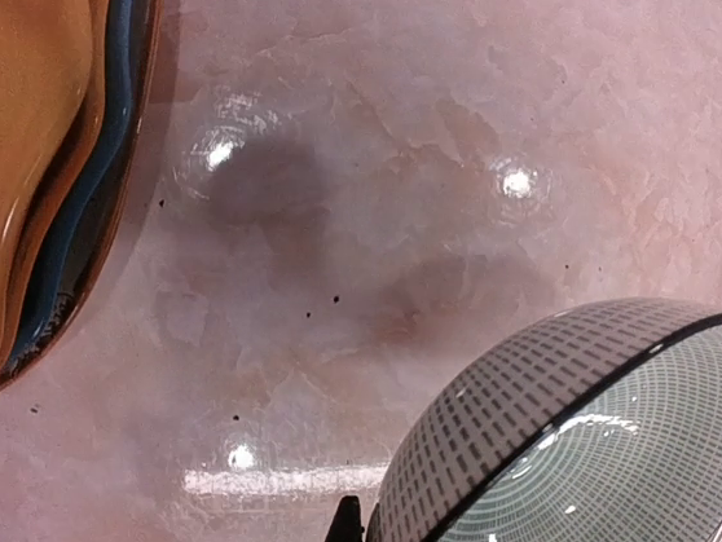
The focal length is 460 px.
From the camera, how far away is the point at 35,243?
0.073 metres

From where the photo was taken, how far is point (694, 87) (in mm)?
176

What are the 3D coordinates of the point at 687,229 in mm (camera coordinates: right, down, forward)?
(164, -22, 189)

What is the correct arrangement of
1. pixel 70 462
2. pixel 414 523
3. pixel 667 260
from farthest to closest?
pixel 667 260 > pixel 70 462 > pixel 414 523

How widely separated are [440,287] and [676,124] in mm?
146

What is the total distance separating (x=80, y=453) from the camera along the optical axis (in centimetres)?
13.7

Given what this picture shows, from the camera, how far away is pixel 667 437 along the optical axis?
108mm

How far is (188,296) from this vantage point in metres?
0.138

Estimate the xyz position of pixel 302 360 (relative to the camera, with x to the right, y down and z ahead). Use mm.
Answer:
(-20, 30, 151)

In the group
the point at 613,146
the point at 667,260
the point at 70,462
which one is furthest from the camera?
the point at 667,260

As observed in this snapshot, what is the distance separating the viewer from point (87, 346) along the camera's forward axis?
0.433 feet

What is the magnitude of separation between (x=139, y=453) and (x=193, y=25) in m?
0.146

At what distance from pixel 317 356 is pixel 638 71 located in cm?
18.3

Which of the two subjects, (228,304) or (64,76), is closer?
(64,76)

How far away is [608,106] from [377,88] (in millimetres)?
101

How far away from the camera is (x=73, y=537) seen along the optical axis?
5.54 inches

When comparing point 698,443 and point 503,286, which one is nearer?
point 698,443

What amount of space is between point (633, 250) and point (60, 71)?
0.696ft

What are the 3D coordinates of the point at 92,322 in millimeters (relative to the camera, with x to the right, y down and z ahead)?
(-88, 16, 131)

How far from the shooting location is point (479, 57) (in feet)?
0.481

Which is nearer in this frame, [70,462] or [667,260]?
[70,462]

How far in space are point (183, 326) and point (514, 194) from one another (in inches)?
4.88

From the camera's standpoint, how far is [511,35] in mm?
148
